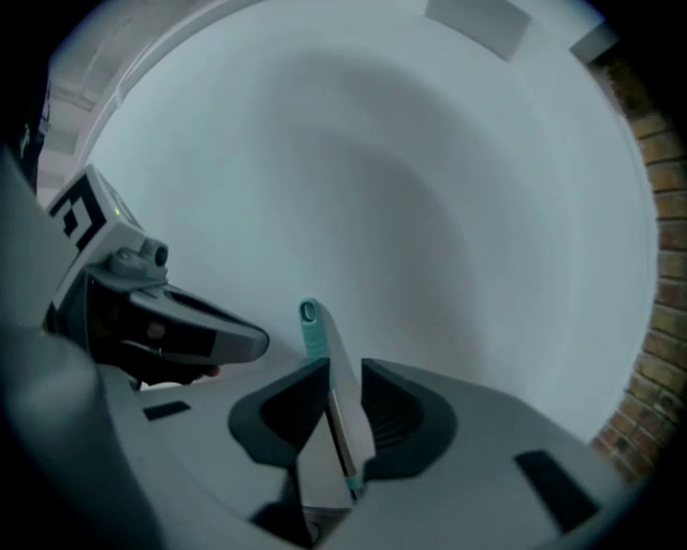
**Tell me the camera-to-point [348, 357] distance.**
17 cm

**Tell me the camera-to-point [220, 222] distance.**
16 cm

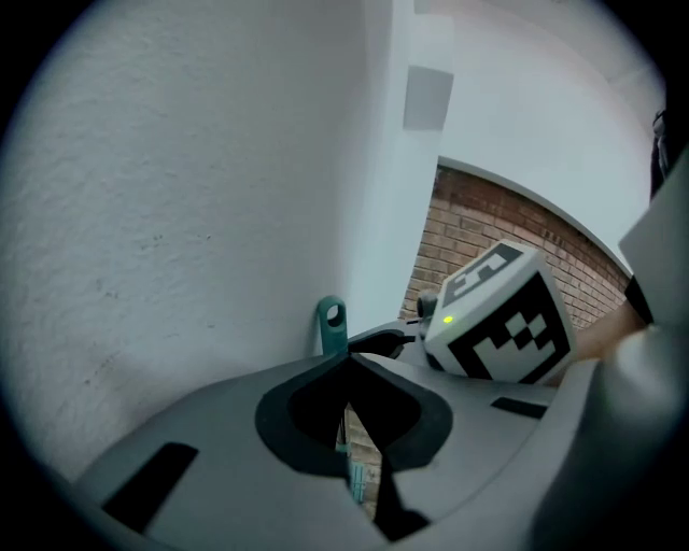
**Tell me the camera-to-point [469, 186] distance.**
59 cm

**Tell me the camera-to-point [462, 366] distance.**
6 cm

